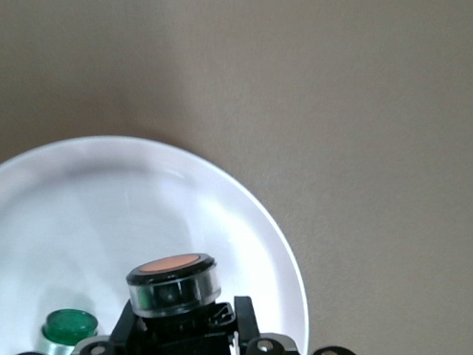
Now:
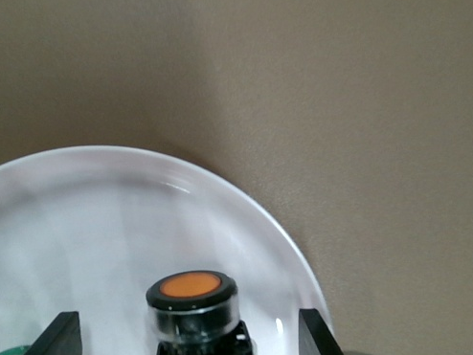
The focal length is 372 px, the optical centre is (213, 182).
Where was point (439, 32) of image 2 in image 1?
[393, 37]
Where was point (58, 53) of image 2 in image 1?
[64, 55]
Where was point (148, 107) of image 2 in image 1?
[144, 103]
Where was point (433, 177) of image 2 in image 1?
[389, 161]
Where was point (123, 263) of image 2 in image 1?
[125, 240]
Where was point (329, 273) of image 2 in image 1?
[303, 245]
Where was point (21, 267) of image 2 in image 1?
[35, 245]
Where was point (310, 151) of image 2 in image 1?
[285, 140]
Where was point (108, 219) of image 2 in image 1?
[111, 201]
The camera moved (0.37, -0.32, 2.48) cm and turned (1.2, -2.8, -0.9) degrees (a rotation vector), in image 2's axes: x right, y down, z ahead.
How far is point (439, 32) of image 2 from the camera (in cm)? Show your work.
Match in image 1: (393, 37)
Lens distortion: small
With the camera's turn undone = (393, 37) rotated by (-1.2, 2.8, 0.9) degrees = (417, 45)
Shift in x = 417 − 439 = -22 px
Pixels from centre = 417 − 213 = 204 px
Depth = (focal length × move right − pixels from centre × move ahead) ÷ shift = (372 × 0.37 − 204 × 2.48) ÷ (-22) = (137.64 − 505.92) ÷ (-22) = -368.28 ÷ (-22) = 16.7 cm
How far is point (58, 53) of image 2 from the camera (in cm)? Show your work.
Match in image 1: (64, 55)
Lens distortion: small
With the camera's turn undone = (64, 55) rotated by (-1.2, 2.8, 0.9) degrees = (88, 64)
Shift in x = 88 − 58 = 30 px
Pixels from centre = 88 − 213 = -125 px
Depth = (focal length × move right − pixels from centre × move ahead) ÷ shift = (372 × 0.37 − (-125) × 2.48) ÷ 30 = (137.64 − (-310)) ÷ 30 = 447.64 ÷ 30 = 14.9 cm
